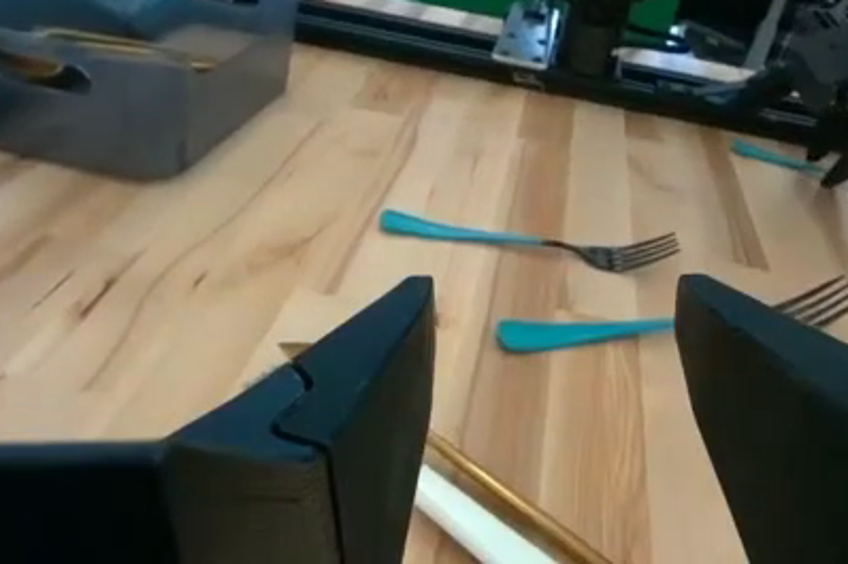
What's the left-right separation from the fingertips to the dark grey plastic bin at [126, 115]?
[A] right 21 cm [B] left 21 cm
[B]
Robot, how far are your fingertips from the fork at [612, 258]?
[A] 31 cm [B] 66 cm
[A]
